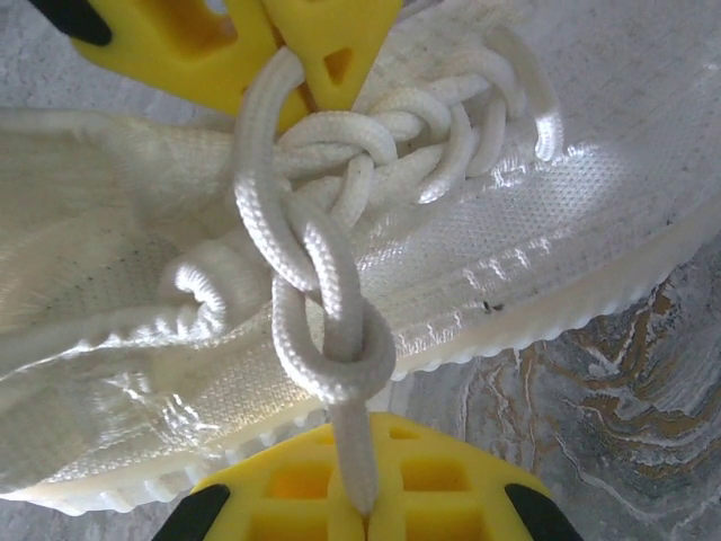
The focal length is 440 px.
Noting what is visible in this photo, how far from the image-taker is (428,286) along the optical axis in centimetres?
9.6

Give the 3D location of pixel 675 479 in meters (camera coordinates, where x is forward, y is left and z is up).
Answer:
(0.112, -0.080, -0.053)

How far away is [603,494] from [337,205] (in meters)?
0.10

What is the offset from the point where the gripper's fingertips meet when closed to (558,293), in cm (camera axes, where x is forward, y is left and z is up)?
(0.3, -4.2, 3.0)

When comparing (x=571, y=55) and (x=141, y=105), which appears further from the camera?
(x=141, y=105)

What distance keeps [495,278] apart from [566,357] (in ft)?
0.14

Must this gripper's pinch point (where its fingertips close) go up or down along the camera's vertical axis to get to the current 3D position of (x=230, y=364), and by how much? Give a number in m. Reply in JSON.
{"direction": "up", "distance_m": 0.017}

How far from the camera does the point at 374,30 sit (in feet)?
0.21

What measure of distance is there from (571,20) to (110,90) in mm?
143

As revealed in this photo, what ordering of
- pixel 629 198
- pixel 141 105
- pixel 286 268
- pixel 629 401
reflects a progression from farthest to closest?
pixel 141 105 → pixel 629 401 → pixel 629 198 → pixel 286 268

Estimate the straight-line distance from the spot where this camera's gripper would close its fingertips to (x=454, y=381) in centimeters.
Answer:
3.7

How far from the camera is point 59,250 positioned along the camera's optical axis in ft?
0.20

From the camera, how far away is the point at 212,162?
6.6cm

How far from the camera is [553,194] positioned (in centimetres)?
9.6

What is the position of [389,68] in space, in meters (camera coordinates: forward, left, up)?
(0.095, -0.006, 0.044)

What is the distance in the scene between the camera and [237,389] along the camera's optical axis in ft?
0.29

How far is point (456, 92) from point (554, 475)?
0.322 ft

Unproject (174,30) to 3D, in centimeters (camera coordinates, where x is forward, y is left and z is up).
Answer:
(6.1, 2.6, 3.3)

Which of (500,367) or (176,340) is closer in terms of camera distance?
(176,340)

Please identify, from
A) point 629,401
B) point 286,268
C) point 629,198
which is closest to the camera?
point 286,268

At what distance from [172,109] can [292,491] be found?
127 mm

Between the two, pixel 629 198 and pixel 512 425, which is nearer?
pixel 629 198

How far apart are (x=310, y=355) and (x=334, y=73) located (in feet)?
0.15

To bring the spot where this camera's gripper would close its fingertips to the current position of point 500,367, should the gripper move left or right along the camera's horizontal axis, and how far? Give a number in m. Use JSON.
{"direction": "right", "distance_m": 0.037}

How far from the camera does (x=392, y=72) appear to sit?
0.306 feet

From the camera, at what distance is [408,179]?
0.08m

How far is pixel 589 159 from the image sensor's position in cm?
9.6
